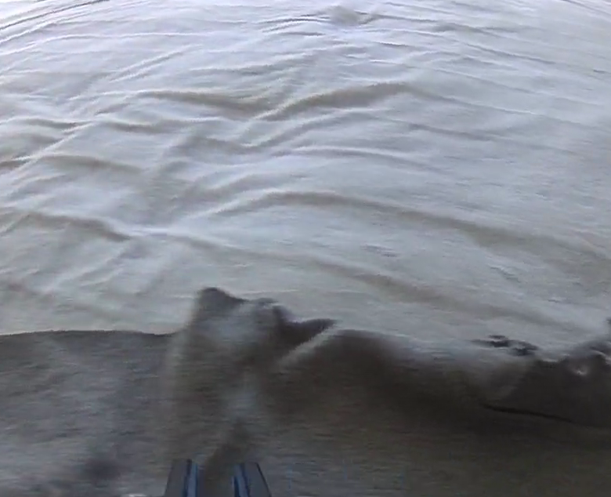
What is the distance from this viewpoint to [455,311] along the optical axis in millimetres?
265

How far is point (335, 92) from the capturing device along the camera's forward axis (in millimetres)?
461

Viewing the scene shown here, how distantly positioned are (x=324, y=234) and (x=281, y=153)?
9.7 cm

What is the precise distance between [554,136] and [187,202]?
0.915ft

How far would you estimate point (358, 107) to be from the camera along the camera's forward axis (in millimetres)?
441

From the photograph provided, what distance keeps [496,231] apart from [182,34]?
43.2 centimetres

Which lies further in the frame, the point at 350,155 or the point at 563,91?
the point at 563,91

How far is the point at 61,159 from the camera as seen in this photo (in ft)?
1.238

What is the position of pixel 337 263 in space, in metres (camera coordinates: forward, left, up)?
(0.290, -0.016, -0.007)

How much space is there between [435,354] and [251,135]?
24.1cm

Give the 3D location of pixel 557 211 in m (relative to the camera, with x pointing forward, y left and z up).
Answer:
(0.334, -0.155, 0.026)

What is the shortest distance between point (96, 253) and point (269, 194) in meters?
0.106

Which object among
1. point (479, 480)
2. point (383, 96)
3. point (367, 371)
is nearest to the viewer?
point (479, 480)

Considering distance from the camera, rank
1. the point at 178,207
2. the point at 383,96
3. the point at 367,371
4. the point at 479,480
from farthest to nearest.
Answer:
the point at 383,96, the point at 178,207, the point at 367,371, the point at 479,480

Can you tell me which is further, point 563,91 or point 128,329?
point 563,91

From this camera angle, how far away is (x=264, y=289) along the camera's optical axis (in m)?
0.274

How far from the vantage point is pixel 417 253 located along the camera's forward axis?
0.299 m

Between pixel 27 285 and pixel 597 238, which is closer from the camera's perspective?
pixel 27 285

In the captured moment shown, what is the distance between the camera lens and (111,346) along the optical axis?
239 mm

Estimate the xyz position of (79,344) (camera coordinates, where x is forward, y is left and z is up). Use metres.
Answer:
(0.239, 0.099, -0.041)

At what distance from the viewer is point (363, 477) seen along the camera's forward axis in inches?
7.48

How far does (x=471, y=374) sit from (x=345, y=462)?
5.6 centimetres

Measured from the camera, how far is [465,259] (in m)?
0.296
